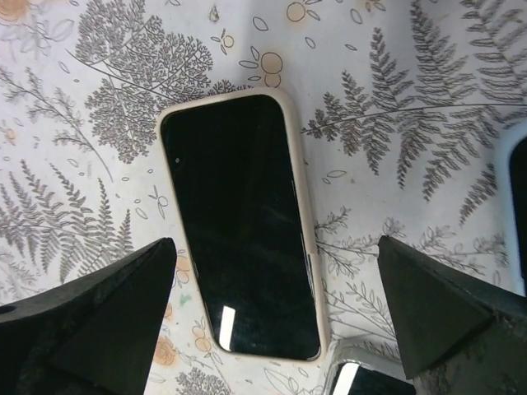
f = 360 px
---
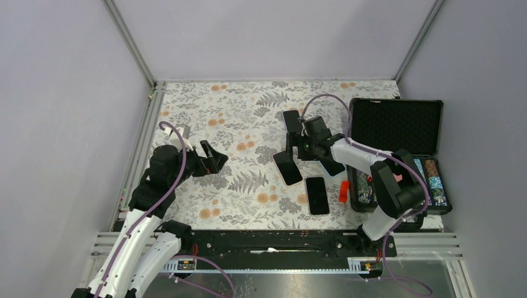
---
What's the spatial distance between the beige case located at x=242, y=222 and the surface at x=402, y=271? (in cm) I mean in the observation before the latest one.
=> 8.9cm
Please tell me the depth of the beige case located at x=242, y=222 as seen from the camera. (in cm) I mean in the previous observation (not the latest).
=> 18.5cm
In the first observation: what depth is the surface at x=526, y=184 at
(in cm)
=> 12.9cm
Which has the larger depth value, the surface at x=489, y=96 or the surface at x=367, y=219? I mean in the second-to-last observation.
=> The surface at x=367, y=219
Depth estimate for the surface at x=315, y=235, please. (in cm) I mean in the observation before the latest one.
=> 18.5cm
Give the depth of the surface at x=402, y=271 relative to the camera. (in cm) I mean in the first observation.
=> 11.8cm
